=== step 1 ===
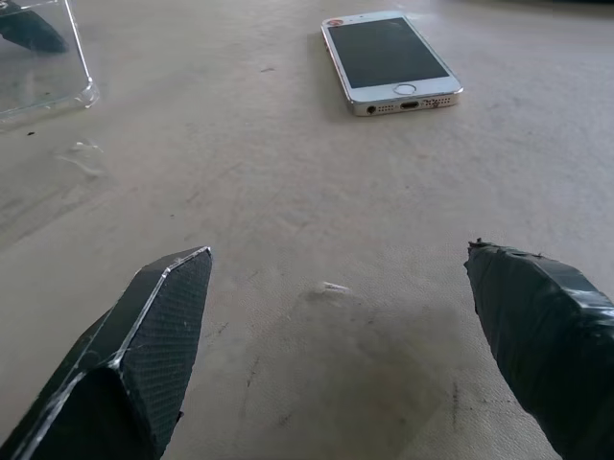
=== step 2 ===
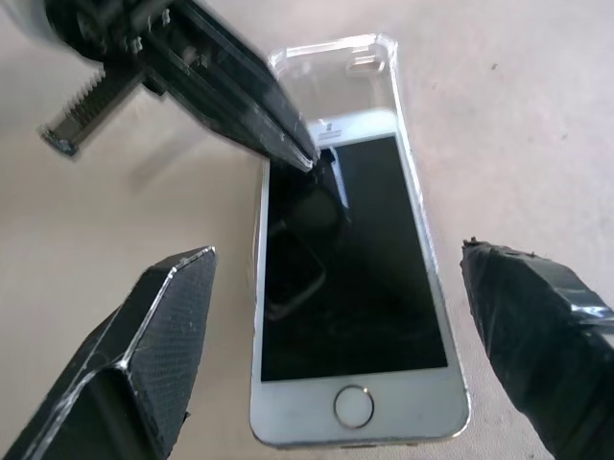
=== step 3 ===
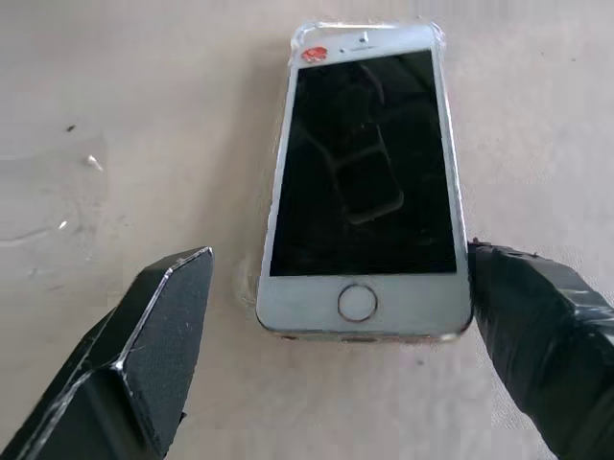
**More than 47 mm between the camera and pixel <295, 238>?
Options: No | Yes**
Yes

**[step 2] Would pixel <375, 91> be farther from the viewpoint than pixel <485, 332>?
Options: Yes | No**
Yes

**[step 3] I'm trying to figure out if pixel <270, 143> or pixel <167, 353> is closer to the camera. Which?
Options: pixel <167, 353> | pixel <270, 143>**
pixel <167, 353>

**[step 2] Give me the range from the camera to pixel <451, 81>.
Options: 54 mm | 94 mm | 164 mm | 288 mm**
164 mm

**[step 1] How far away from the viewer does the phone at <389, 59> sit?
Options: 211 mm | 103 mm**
211 mm

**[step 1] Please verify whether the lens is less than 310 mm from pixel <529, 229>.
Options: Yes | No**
Yes

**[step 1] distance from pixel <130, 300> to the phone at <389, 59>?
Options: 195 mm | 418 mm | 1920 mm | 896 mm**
195 mm

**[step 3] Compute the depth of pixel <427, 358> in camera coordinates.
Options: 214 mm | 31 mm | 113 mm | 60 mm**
113 mm

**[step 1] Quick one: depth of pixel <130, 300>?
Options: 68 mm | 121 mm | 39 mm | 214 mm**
68 mm

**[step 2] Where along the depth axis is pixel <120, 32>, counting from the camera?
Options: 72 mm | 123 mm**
123 mm

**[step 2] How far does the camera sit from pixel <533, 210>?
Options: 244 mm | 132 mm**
132 mm

